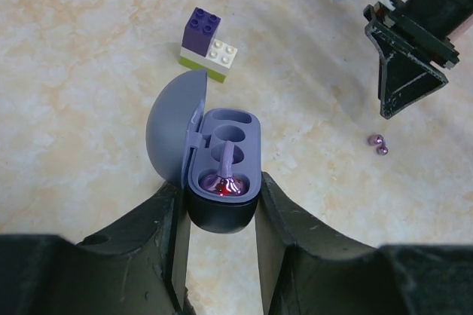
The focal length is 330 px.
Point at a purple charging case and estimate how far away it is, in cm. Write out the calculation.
Position in the image: (188, 134)
Edges: (165, 87), (254, 210)
Size in pixels = √((254 - 165)² + (210 - 87)²) = 152 px
Actual size ≈ 6.2 cm
Depth = focal length · actual size / size in pixels = 330 · 6.2 / 152 = 13.5 cm
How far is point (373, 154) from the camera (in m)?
0.443
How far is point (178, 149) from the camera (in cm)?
12.1
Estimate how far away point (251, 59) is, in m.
0.453
